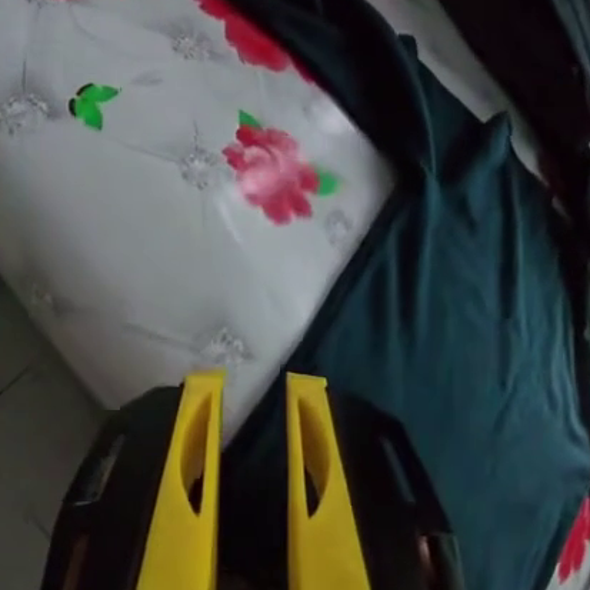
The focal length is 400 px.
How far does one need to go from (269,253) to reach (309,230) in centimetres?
4.7

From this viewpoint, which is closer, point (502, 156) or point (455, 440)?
point (455, 440)

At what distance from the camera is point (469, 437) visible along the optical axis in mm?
367

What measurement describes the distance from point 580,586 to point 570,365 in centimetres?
44.9

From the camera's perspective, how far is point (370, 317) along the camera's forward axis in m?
0.326

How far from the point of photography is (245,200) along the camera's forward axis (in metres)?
0.296

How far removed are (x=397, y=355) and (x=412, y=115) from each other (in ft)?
0.837

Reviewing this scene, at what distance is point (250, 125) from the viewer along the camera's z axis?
0.321 m

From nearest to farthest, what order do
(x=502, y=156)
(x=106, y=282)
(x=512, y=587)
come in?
(x=106, y=282) → (x=512, y=587) → (x=502, y=156)

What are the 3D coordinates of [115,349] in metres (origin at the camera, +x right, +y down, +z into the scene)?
(-0.112, 0.031, 0.233)

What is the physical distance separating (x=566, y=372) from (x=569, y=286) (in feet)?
0.518

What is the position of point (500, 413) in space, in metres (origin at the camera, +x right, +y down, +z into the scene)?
(0.234, 0.123, 0.406)

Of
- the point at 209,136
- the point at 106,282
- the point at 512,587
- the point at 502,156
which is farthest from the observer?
the point at 502,156

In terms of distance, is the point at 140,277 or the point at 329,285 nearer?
the point at 140,277

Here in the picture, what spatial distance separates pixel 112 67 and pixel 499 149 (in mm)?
466

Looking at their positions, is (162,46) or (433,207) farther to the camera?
(433,207)

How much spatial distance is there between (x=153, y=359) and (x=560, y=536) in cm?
60.5

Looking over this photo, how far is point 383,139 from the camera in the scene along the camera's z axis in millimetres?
405

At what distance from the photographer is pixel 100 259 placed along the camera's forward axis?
0.233m

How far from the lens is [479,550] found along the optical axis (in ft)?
1.151

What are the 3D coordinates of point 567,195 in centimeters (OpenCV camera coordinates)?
(51.9, -21.1, 67.4)

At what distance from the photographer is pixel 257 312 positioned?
0.276 meters

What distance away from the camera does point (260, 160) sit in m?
0.315
